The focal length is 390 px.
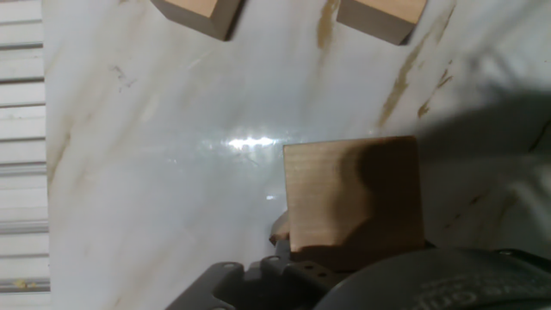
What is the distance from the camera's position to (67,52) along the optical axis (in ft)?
0.996

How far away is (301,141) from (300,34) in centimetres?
8.1

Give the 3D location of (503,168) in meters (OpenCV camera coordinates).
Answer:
(0.163, 0.009, 0.287)

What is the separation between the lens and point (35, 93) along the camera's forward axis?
0.998 feet

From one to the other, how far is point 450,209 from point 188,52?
22.9 centimetres

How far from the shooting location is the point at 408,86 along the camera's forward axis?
291 millimetres

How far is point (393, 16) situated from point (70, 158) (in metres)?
0.256

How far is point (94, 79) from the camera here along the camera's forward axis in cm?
30.2

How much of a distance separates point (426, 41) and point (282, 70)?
0.109m

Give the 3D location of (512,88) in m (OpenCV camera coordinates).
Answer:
(0.170, -0.050, 0.287)

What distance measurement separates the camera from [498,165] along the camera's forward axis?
287 mm

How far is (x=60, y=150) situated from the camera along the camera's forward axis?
30.3cm

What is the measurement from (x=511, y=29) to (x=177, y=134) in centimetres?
26.1

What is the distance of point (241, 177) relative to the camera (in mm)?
296

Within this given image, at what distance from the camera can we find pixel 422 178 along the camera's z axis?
0.951 feet

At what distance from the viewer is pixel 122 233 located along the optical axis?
0.299 metres

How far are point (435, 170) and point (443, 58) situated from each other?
83mm

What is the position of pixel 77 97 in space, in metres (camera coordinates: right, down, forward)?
(-0.158, -0.046, 0.303)
